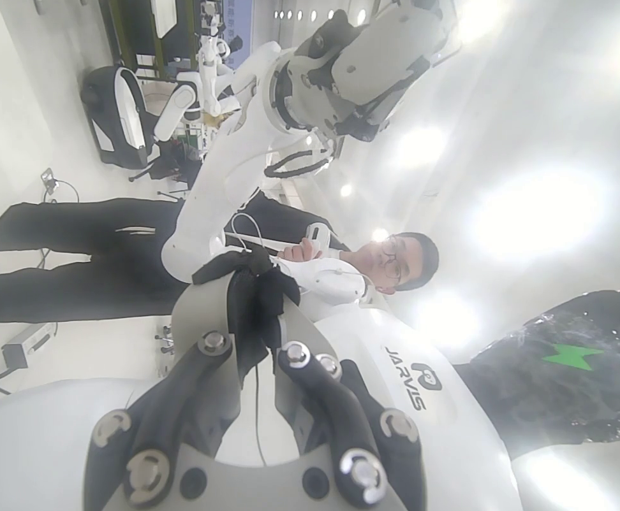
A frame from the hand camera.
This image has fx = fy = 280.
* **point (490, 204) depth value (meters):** 4.895
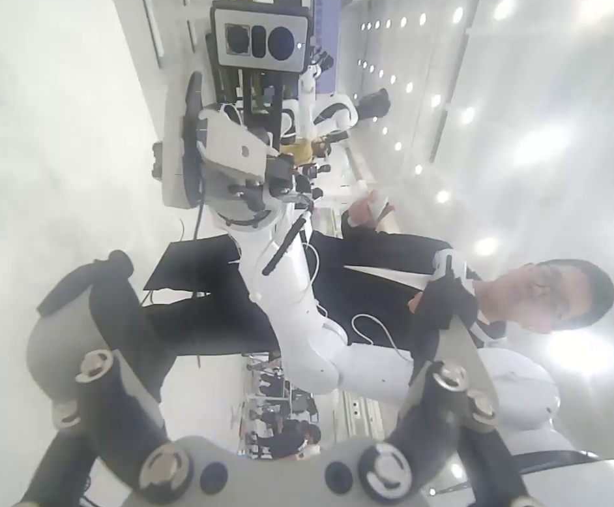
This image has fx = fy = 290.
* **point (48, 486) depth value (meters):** 0.057
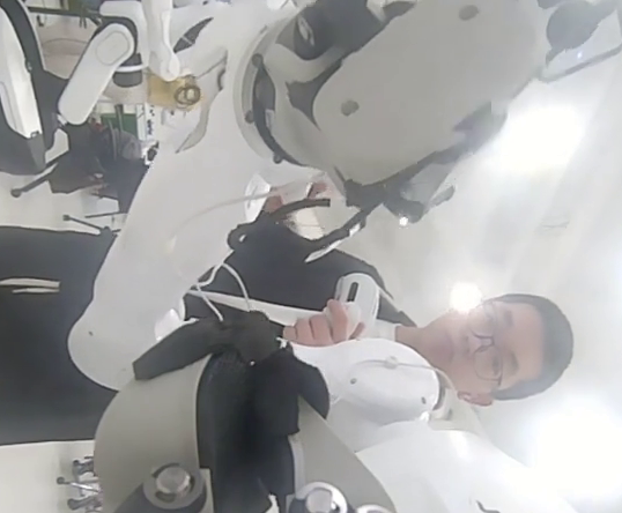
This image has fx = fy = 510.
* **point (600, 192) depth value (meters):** 5.290
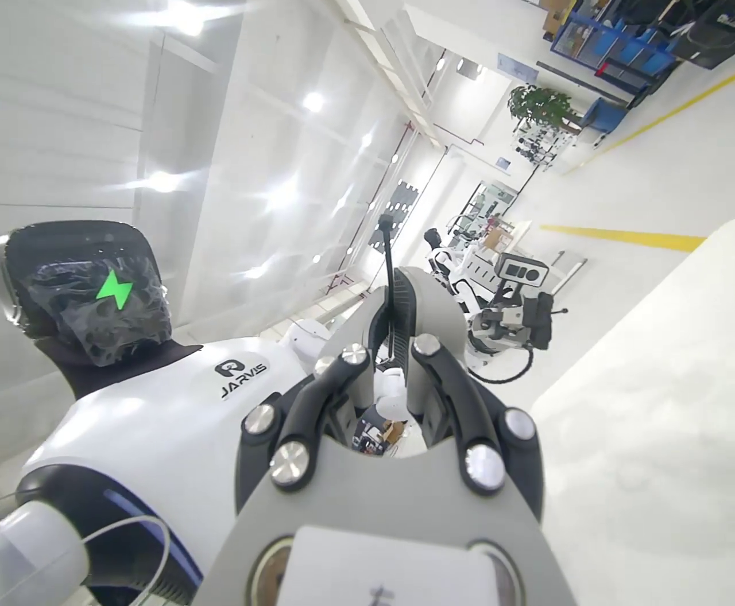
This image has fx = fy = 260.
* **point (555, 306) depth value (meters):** 2.409
